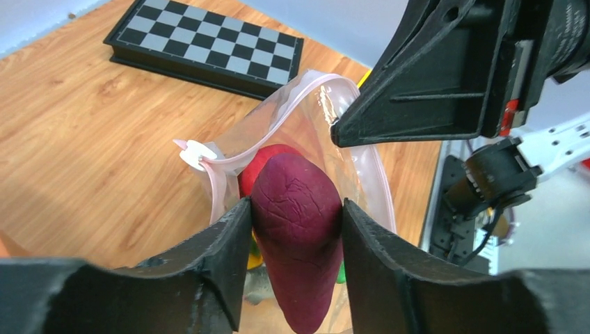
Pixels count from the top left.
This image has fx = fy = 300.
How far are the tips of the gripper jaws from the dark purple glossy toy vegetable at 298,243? 2.2 centimetres
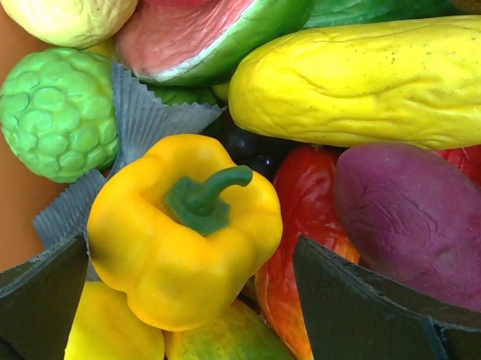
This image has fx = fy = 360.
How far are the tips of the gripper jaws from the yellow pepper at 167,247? 2.3 centimetres
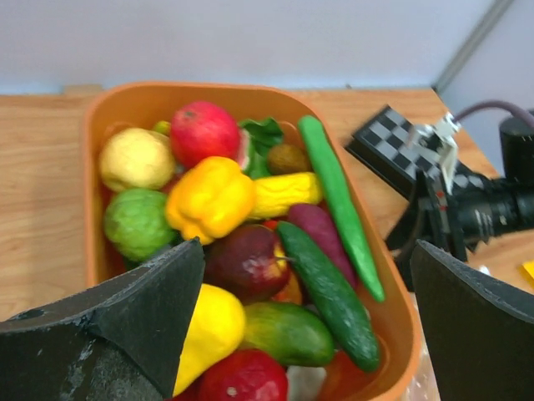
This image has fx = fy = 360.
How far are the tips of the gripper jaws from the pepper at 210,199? 18.4 centimetres
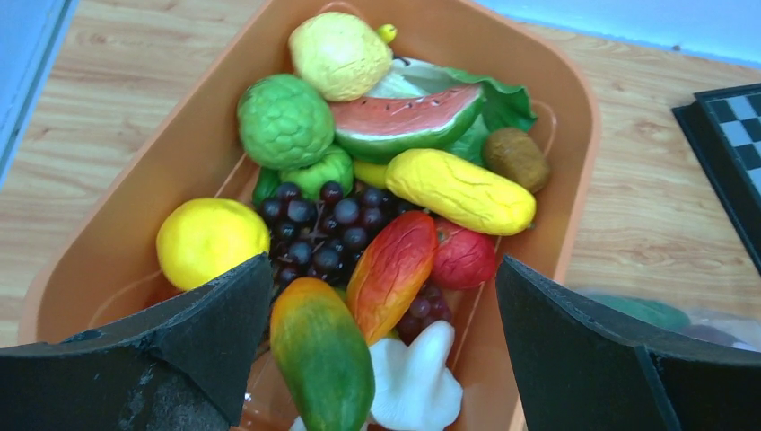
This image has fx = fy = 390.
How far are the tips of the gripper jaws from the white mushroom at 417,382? 16.5 centimetres
